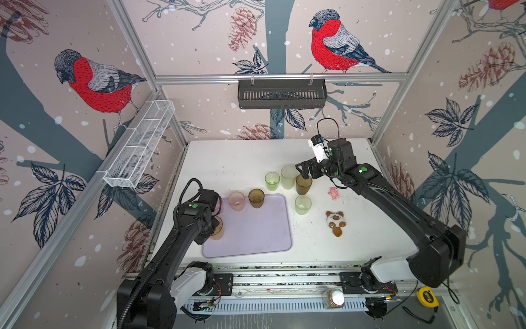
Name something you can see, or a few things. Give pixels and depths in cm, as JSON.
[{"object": "small pink toy", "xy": [333, 192], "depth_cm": 97.5}, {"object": "yellow tape measure", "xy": [425, 295], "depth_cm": 70.0}, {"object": "pale green short glass", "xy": [302, 203], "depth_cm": 94.1}, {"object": "black hanging wire basket", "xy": [252, 93], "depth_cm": 95.3}, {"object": "white lidded jar", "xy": [336, 296], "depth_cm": 62.4}, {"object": "brown white bear toy", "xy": [336, 221], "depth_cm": 87.6}]
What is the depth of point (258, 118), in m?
1.152
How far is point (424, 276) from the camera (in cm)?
44.2
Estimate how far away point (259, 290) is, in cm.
73.3
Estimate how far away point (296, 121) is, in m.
1.175
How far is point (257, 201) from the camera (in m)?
0.951
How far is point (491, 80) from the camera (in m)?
0.585
